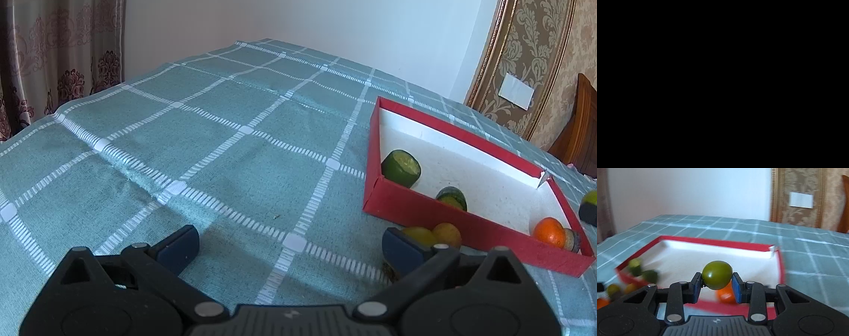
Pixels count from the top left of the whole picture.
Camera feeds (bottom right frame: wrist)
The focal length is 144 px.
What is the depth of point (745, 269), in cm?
30.4
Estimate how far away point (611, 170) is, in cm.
81.8
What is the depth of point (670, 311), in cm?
6.1
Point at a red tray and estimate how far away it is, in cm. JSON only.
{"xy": [780, 267], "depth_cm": 25.4}
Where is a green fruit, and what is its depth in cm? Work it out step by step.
Position in the image: (716, 275)
Opposite edges: (709, 288), (723, 261)
Size in pixels = √((723 − 709)² + (288 − 261)²) = 30 px
Physical size ≈ 2.8 cm
Distance = focal length × physical size / size in pixels = 144 × 2.8 / 30 = 13.4 cm
